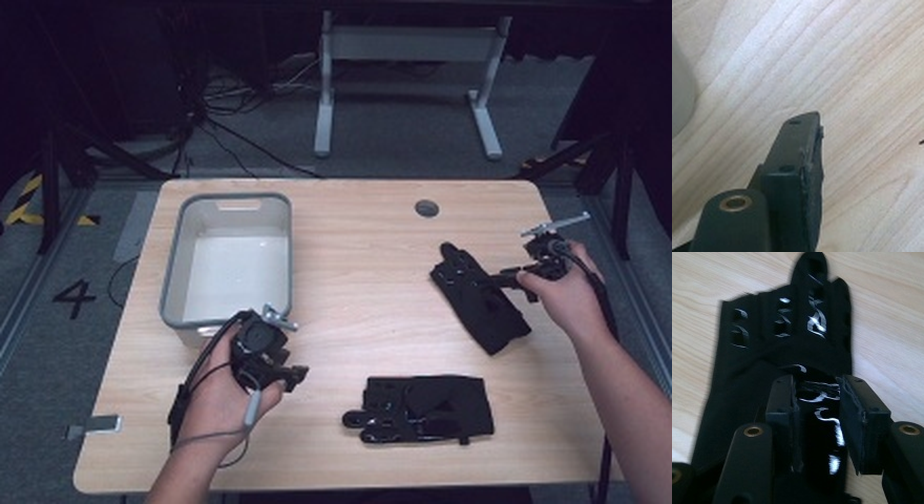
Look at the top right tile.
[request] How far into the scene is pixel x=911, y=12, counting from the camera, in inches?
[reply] ~7.7 in
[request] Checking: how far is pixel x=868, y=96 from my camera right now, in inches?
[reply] ~7.2 in
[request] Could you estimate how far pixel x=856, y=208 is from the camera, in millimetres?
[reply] ~168 mm
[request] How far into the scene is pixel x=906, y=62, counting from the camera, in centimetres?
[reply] ~18.8 cm
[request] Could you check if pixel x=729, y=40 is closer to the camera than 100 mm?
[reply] No
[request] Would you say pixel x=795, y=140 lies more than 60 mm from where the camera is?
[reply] Yes
